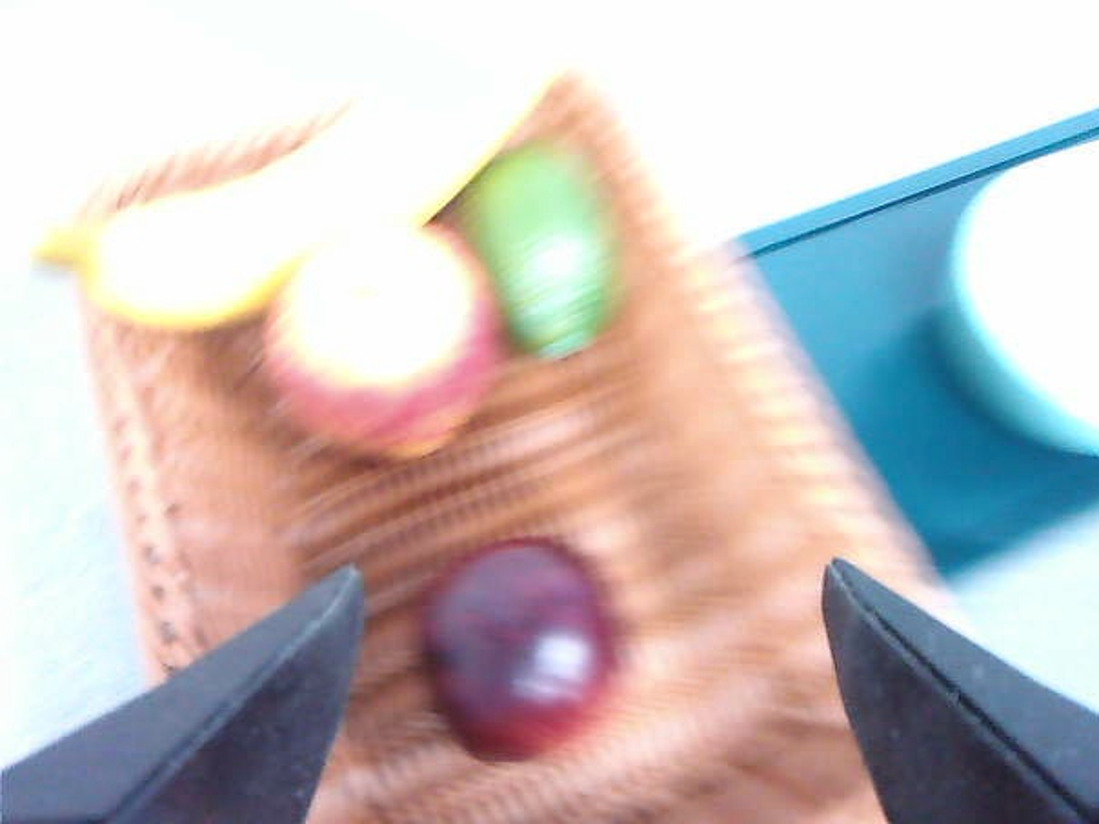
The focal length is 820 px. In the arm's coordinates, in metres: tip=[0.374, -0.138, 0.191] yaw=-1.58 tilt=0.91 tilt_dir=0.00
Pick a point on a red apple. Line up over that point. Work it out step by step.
Red apple: at (386, 341)
Spot straight below the gripper: (603, 754)
Gap right in the image ≈ -0.065 m
Gap up in the image ≈ 0.103 m
Image right, in the arm's axes = (cos(yaw), sin(yaw)) = (cos(-1.58), sin(-1.58)) = (-0.009, -1.000)
Image up, in the arm's axes = (-sin(yaw), cos(yaw)) = (1.000, -0.009)
Move = gap right * image right + gap up * image up = -0.065 * (-0.009, -1.000) + 0.103 * (1.000, -0.009) = (0.104, 0.064) m
Target = tip + move = (0.374, -0.138) + (0.104, 0.064) = (0.478, -0.074) m
Distance to move = sqrt(0.104^2 + 0.064^2) = 0.122 m
Lined up before moving (within 0.02 m)? 0.122 >= 0.02, so no
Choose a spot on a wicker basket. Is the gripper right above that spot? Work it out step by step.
Wicker basket: at (685, 452)
Spot straight below the gripper: (603, 754)
Gap right in the image ≈ 0.030 m
Gap up in the image ≈ 0.096 m
Image right, in the arm's axes = (cos(yaw), sin(yaw)) = (cos(-1.58), sin(-1.58)) = (-0.009, -1.000)
Image up, in the arm's axes = (-sin(yaw), cos(yaw)) = (1.000, -0.009)
Move = gap right * image right + gap up * image up = 0.030 * (-0.009, -1.000) + 0.096 * (1.000, -0.009) = (0.096, -0.031) m
Target = tip + move = (0.374, -0.138) + (0.096, -0.031) = (0.470, -0.169) m
Distance to move = sqrt(0.096^2 + (-0.031)^2) = 0.101 m
Lined up (within 0.02 m)? 0.101 >= 0.02, so no
